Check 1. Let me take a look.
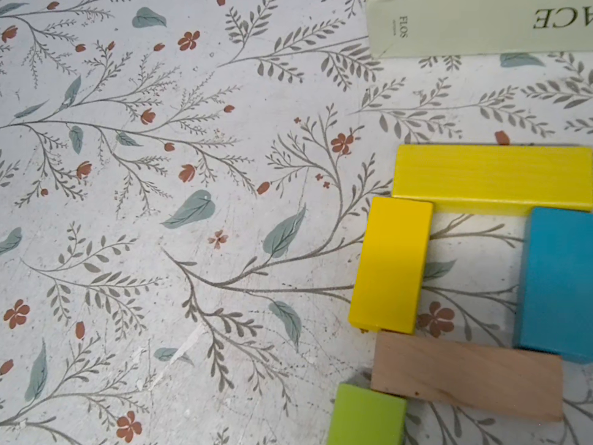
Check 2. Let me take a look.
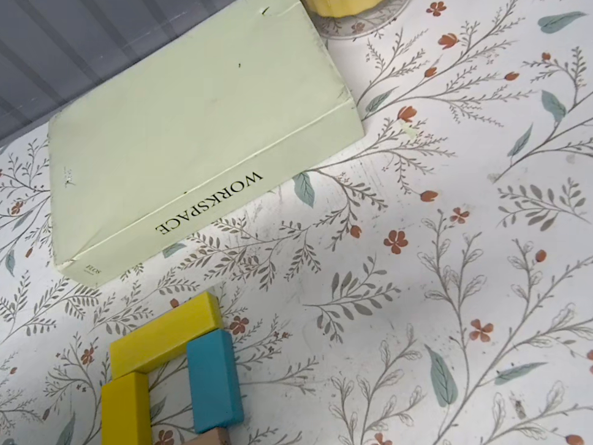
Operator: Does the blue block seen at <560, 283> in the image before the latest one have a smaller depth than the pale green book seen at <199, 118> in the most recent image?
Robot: Yes.
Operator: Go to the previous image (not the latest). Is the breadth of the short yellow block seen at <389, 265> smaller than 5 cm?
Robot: Yes.
